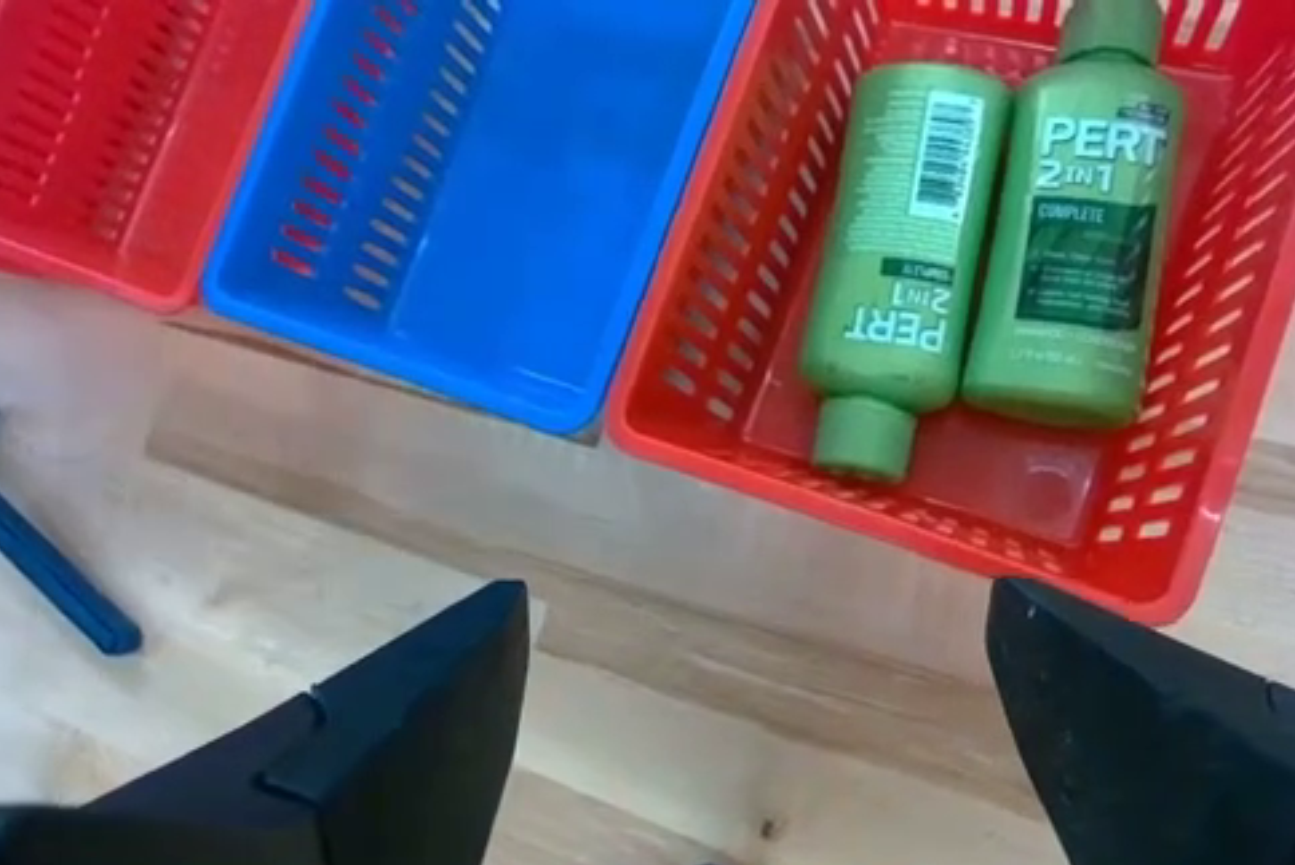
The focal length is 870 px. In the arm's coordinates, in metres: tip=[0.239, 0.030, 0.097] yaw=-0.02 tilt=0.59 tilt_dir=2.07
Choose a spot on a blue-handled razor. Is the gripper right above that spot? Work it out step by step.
Blue-handled razor: at (9, 536)
Spot straight below the gripper: (880, 618)
Gap right in the picture ≈ -0.276 m
Gap up in the picture ≈ 0.024 m
Picture right, in the arm's axes = (cos(yaw), sin(yaw)) = (cos(-0.02), sin(-0.02)) = (1.000, -0.020)
Picture up, in the arm's axes = (-sin(yaw), cos(yaw)) = (0.020, 1.000)
Move = gap right × picture right + gap up × picture up = -0.276 × (1.000, -0.020) + 0.024 × (0.020, 1.000) = (-0.276, 0.030) m
Target = tip + move = (0.239, 0.030) + (-0.276, 0.030) = (-0.037, 0.060) m
Length of the move = √((-0.276)² + 0.030²) = 0.278 m
Lined up (within 0.02 m)? 0.278 ≥ 0.02, so no
